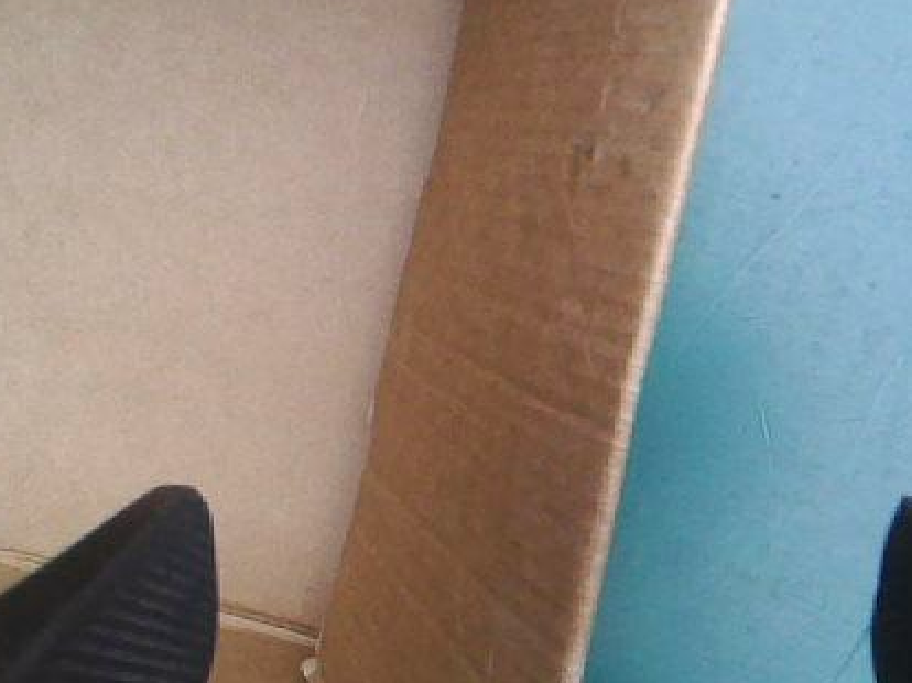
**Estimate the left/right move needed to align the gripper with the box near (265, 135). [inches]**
left: 2.8 inches

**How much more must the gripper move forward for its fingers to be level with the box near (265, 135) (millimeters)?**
168 millimeters

